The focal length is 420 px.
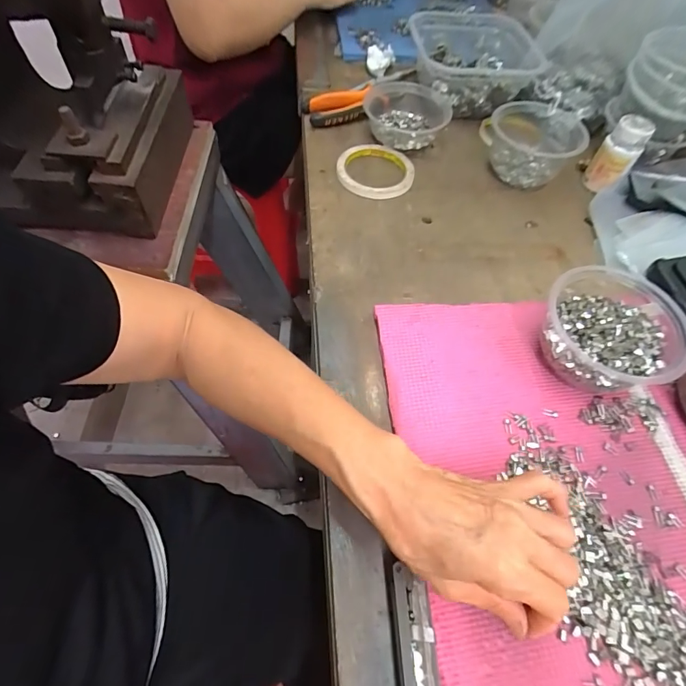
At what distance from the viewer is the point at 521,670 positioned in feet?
0.883

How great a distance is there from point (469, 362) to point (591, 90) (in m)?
0.480

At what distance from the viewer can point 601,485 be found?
0.335 metres

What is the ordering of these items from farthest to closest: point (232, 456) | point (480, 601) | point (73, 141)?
point (232, 456), point (73, 141), point (480, 601)

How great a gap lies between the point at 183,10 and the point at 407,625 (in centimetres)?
95.8

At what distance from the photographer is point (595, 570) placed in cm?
29.8

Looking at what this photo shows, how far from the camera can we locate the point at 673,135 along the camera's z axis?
521 millimetres

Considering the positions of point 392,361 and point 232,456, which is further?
point 232,456

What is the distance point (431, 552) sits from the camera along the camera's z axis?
0.243 metres

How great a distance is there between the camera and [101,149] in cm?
44.2

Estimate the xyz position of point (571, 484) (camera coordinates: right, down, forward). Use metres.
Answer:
(0.179, 0.111, 0.331)

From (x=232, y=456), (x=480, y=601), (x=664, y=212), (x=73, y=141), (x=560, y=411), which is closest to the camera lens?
(x=480, y=601)

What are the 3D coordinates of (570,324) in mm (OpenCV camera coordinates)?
(201, -16, 373)

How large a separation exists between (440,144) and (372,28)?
292mm

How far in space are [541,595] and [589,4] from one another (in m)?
0.697

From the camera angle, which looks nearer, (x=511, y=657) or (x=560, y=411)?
(x=511, y=657)

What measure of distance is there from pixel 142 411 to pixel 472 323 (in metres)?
0.898

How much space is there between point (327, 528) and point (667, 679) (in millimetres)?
235

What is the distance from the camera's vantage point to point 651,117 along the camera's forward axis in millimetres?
513

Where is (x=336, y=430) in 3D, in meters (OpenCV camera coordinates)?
(-0.004, 0.059, 0.286)

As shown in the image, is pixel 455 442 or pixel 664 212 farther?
pixel 664 212

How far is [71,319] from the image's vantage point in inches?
9.33

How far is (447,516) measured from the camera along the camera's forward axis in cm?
24.6
